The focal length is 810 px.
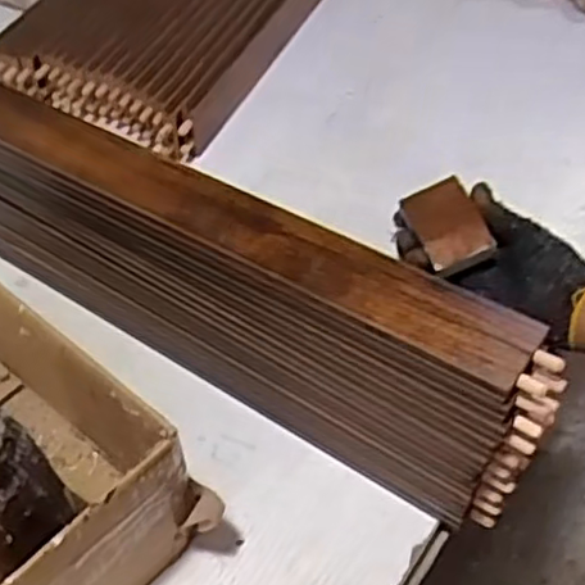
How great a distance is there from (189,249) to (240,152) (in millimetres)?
345

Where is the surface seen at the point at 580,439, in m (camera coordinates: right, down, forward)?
(0.553, 0.288, 1.608)

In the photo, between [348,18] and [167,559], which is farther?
[348,18]

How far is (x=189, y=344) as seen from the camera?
1.989 ft

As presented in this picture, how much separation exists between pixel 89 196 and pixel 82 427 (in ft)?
0.543

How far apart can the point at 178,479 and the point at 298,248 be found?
15.9 cm

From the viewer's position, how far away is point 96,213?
577 mm

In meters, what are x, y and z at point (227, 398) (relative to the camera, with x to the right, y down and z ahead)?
(-0.050, 0.081, 0.615)

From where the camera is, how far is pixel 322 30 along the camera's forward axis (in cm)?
96.4

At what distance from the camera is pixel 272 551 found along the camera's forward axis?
0.531m

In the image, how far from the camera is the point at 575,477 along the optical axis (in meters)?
1.547

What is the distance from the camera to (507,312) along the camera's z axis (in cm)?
47.5

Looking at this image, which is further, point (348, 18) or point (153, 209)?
point (348, 18)

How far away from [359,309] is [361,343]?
0.022 metres

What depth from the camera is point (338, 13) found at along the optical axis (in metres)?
0.985

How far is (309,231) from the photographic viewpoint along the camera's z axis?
1.717ft

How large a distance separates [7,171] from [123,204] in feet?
0.416

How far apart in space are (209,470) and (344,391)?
0.127m

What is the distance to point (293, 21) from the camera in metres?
1.016

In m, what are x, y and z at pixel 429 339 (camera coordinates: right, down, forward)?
(0.076, 0.027, 0.466)
